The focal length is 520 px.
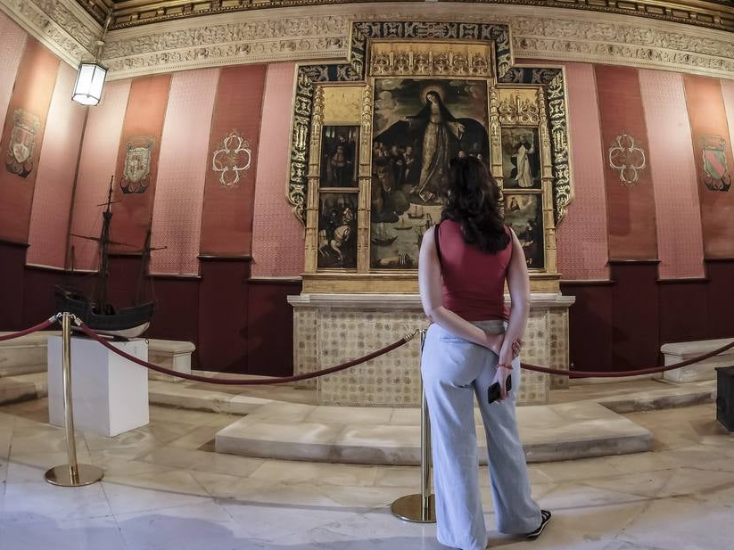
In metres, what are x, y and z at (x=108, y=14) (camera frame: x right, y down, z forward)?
(-4.01, -4.09, 8.22)

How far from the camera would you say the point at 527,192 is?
280 inches

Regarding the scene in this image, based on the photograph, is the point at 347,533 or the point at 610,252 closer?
the point at 347,533

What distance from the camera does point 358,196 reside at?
7.14 m

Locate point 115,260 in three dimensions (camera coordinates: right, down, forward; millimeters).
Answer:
(-3591, -242, 7915)

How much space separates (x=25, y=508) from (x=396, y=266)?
15.0 ft

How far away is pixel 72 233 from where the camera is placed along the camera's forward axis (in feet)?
26.2

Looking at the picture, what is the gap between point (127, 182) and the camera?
7993 mm

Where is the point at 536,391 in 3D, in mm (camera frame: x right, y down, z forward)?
(1906, 1287, 5822)

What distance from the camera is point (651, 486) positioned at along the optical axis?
11.4 feet

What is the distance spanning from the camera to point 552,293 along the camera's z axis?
20.6 feet

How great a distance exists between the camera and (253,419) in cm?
508

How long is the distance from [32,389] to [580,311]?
6.89 metres

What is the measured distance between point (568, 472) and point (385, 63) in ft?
19.1

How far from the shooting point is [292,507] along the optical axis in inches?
132

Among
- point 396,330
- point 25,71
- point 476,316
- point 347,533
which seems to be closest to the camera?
point 476,316

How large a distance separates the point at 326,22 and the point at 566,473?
265 inches

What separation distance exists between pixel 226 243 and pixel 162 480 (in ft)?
14.0

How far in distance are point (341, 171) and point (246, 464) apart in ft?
13.9

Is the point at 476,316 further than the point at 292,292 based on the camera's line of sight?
No

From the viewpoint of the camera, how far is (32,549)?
2768 millimetres

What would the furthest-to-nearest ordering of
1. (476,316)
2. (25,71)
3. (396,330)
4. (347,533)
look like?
(25,71) → (396,330) → (347,533) → (476,316)

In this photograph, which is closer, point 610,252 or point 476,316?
point 476,316
